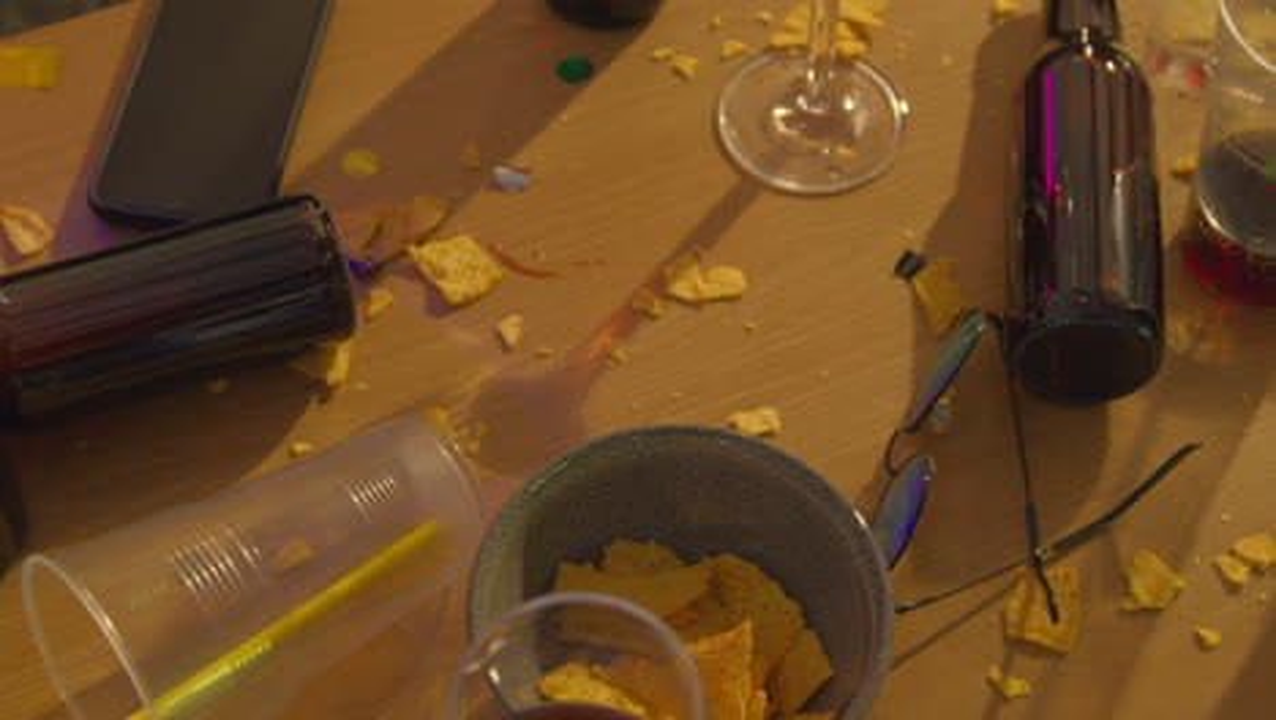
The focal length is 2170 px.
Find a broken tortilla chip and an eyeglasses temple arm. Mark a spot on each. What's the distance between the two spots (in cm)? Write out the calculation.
Broken tortilla chip: pixel (1037, 612), depth ≈ 75.8 cm
Eyeglasses temple arm: pixel (1070, 535), depth ≈ 77.6 cm
Gap in the image plane ≈ 2.9 cm
Depth gap = 77.6 − 75.8 = 1.8 cm
Straight-line distance = √(gap in the image plane² + depth gap²) = √(2.9² + 1.8²) = 3.4 cm
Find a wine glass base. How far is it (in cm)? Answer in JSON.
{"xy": [808, 132], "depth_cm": 88.9}
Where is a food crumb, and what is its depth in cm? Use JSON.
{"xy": [456, 268], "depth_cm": 83.8}
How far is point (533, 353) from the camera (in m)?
0.82
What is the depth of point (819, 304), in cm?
83.1
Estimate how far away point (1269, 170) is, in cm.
80.9
